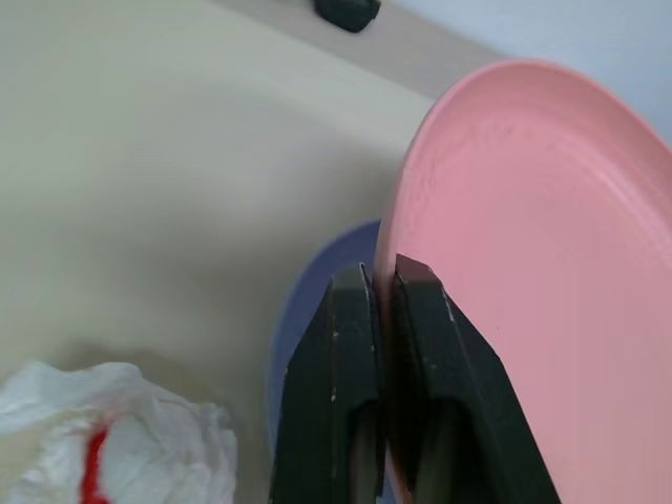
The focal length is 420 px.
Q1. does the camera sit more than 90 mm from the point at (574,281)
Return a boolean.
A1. True

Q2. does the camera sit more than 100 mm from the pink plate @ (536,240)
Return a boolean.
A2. True

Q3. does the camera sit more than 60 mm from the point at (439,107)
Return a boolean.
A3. True

